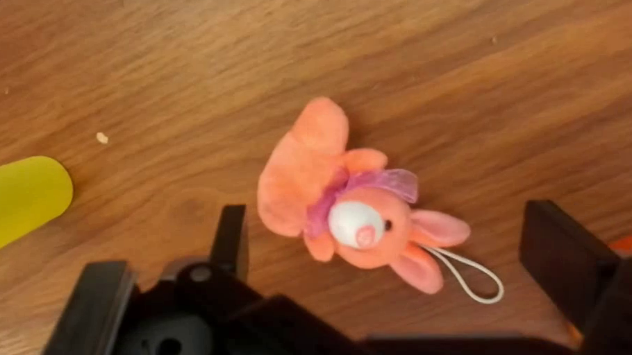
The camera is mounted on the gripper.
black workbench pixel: not in frame
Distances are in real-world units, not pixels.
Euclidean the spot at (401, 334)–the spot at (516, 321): 1.9 inches
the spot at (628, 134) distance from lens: 8.0 inches
